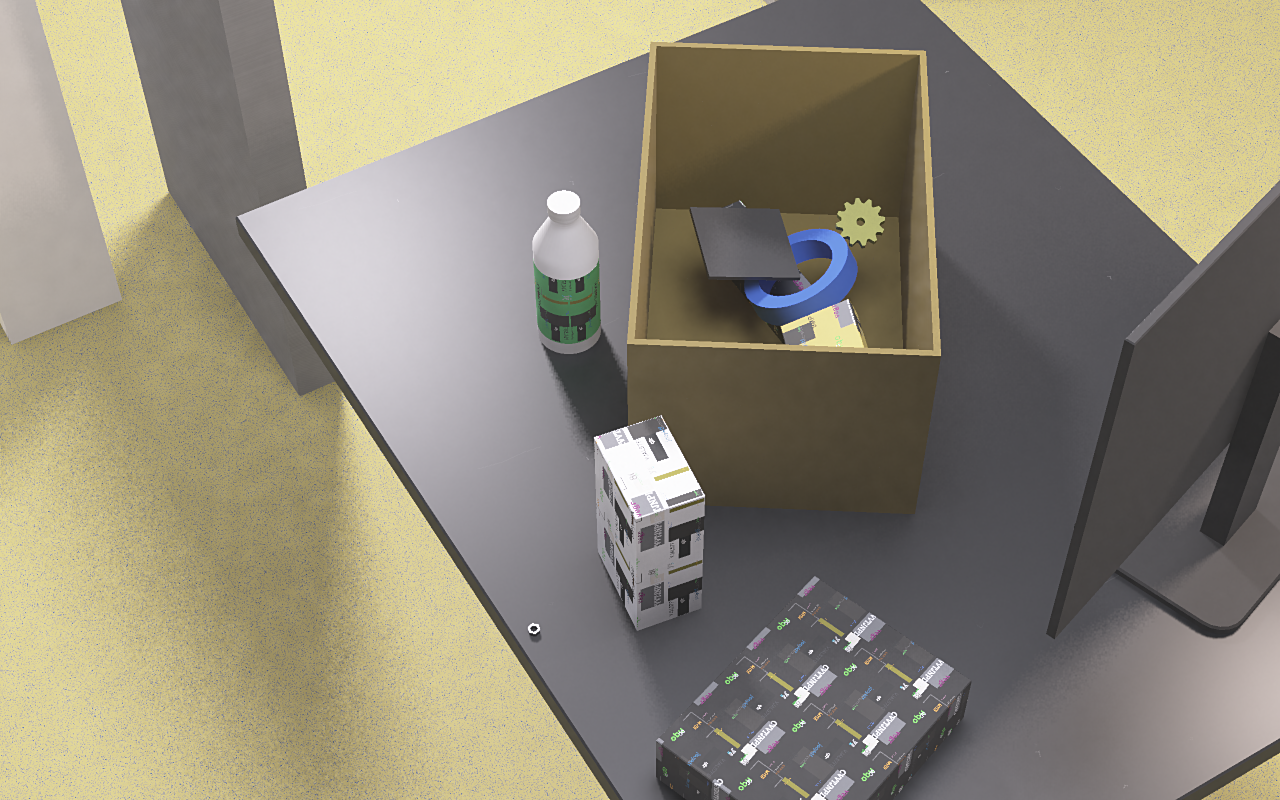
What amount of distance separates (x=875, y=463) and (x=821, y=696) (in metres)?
0.238

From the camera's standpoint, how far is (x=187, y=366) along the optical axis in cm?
317.3

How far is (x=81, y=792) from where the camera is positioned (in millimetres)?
2709

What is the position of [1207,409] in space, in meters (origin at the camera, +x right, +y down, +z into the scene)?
(0.447, 0.007, 1.638)

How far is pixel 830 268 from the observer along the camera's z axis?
1940 millimetres

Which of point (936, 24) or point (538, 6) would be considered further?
point (538, 6)

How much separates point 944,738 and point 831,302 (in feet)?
1.408

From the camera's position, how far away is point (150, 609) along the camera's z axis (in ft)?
9.482

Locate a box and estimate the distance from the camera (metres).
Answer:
(649,522), 1.693 metres

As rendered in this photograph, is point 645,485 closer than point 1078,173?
Yes

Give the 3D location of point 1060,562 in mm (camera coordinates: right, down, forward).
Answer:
(375, 145, 1854)

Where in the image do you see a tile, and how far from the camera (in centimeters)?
(744, 244), 197.8 centimeters

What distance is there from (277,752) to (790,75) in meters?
1.251

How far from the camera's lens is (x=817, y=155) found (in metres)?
2.063

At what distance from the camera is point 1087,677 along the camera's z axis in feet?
5.832

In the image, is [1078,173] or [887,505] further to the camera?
[1078,173]

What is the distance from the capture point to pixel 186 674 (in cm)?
282.3

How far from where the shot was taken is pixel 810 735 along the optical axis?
1.674 metres

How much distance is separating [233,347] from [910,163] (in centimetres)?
148.8
